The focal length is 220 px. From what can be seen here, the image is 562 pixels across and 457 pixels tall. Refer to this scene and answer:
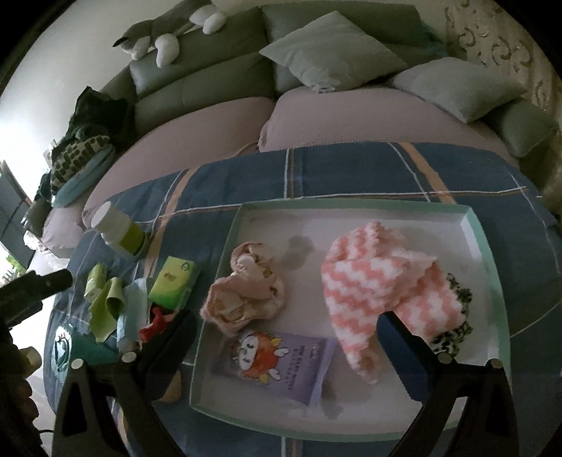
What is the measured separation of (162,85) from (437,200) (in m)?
1.20

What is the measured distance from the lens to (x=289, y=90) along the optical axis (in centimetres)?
69.7

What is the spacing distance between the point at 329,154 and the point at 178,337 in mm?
342

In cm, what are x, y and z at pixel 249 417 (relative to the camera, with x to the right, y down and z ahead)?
(-3.0, 14.7, 14.5)

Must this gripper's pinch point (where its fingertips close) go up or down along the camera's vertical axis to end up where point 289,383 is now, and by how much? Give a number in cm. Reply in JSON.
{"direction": "down", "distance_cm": 7.0}

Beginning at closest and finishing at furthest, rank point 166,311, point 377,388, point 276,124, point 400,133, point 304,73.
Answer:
1. point 377,388
2. point 166,311
3. point 400,133
4. point 276,124
5. point 304,73

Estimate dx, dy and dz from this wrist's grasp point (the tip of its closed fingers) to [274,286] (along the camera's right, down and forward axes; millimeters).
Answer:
(-10, -2, 63)

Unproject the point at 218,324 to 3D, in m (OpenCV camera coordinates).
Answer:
(-0.057, 0.067, 0.174)

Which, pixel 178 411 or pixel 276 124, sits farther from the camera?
pixel 276 124

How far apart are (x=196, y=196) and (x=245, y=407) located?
0.31m

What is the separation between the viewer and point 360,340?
14.3cm

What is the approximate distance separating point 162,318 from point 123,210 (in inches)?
12.81

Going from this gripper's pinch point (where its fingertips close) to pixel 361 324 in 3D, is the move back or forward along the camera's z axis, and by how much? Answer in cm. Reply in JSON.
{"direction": "forward", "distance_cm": 2.0}

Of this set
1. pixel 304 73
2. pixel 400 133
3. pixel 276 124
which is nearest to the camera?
pixel 400 133

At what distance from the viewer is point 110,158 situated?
0.71 meters

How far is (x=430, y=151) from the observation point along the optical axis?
0.30 m

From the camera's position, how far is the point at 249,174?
0.34 m

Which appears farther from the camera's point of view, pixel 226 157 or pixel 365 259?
pixel 226 157

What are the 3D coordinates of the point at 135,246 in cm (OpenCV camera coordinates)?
(-22.9, -0.2, 27.7)

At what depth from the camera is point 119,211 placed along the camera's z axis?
24.9 cm

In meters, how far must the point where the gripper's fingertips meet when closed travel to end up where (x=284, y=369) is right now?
0.07

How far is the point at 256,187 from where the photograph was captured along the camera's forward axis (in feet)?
1.02

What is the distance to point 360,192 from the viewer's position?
266 millimetres

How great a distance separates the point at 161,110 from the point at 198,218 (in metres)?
0.87

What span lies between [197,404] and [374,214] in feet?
0.90

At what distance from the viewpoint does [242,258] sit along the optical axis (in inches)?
7.60

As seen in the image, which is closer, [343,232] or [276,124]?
[343,232]
